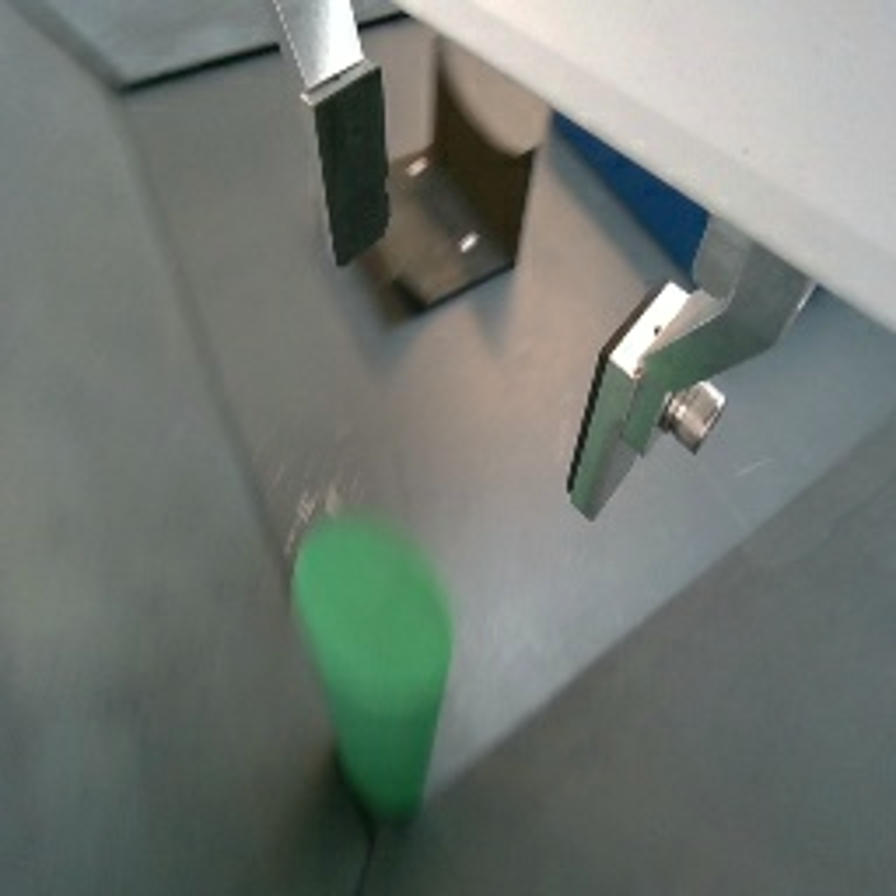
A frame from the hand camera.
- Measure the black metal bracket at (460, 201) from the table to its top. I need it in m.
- It stands 0.058 m high.
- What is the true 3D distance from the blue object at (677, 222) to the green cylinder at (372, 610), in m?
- Best guess: 0.377 m.
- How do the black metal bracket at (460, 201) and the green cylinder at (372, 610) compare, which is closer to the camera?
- The green cylinder, by the look of it.
